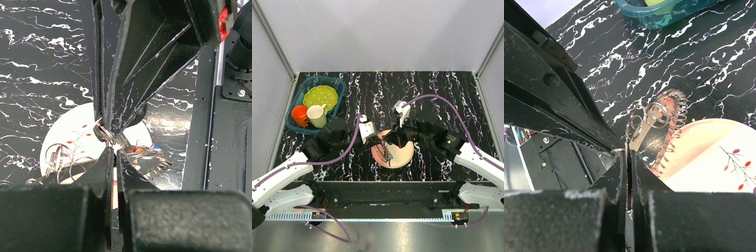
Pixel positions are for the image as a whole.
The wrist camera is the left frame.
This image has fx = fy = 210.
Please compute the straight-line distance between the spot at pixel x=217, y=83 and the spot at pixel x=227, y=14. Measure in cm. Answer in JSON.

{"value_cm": 36}

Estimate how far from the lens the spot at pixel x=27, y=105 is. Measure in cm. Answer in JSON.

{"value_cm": 44}

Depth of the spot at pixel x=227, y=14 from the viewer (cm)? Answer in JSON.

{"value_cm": 11}

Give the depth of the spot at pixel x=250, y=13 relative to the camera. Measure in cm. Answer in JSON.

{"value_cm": 34}

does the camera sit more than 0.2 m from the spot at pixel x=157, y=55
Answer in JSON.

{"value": false}

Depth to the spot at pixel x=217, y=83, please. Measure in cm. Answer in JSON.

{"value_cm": 44}

